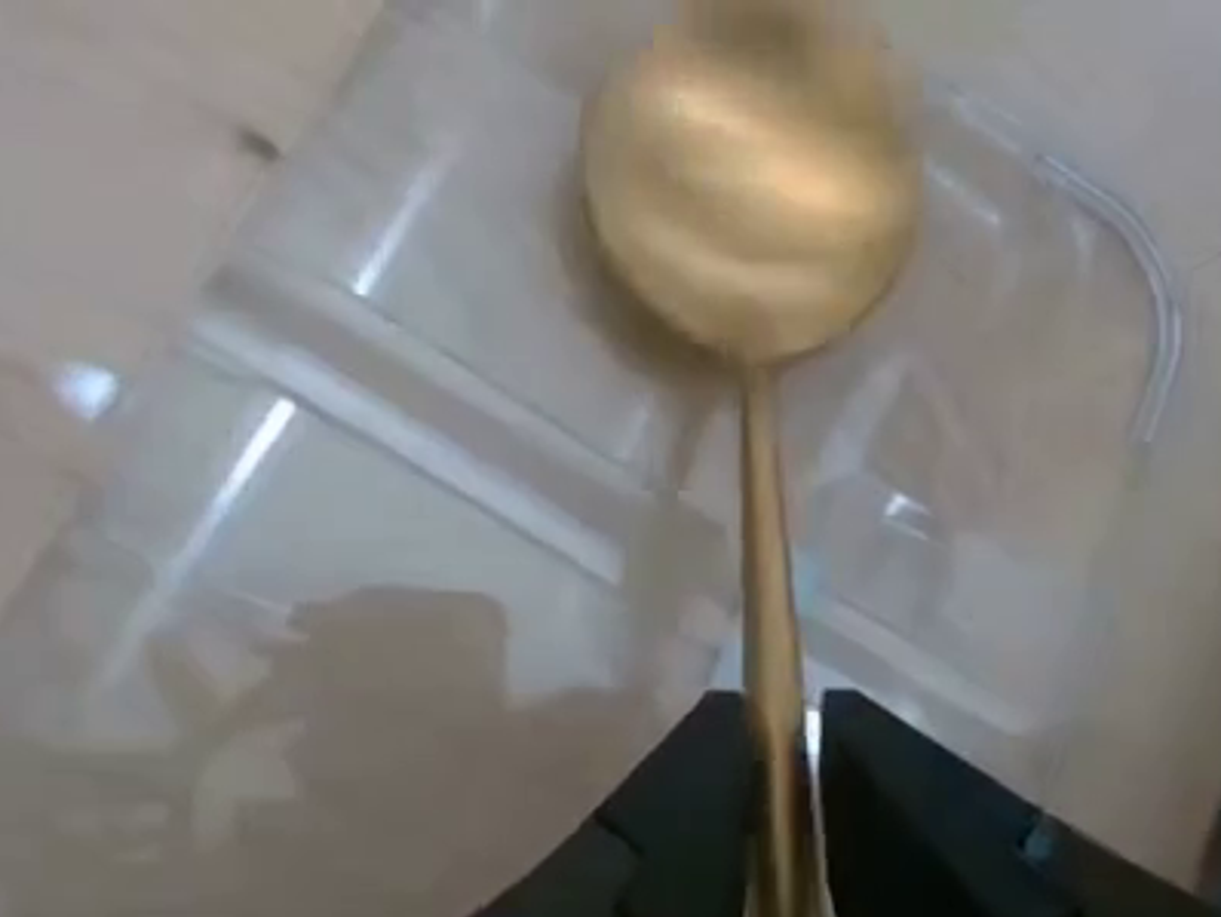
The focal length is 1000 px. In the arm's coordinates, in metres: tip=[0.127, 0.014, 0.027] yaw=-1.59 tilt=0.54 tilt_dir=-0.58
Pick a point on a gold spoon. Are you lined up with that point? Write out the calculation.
Gold spoon: at (747, 170)
Spot straight below the gripper: (668, 695)
Gap right in the image ≈ 0.004 m
Gap up in the image ≈ 0.073 m
Image right, in the arm's axes = (cos(yaw), sin(yaw)) = (cos(-1.59), sin(-1.59)) = (-0.019, -1.000)
Image up, in the arm's axes = (-sin(yaw), cos(yaw)) = (1.000, -0.019)
Move = gap right × image right + gap up × image up = 0.004 × (-0.019, -1.000) + 0.073 × (1.000, -0.019) = (0.073, -0.005) m
Goal = tip + move = (0.127, 0.014) + (0.073, -0.005) = (0.200, 0.009) m
Length of the move = √(0.073² + (-0.005)²) = 0.073 m
Lined up (within 0.02 m)? 0.073 ≥ 0.02, so no
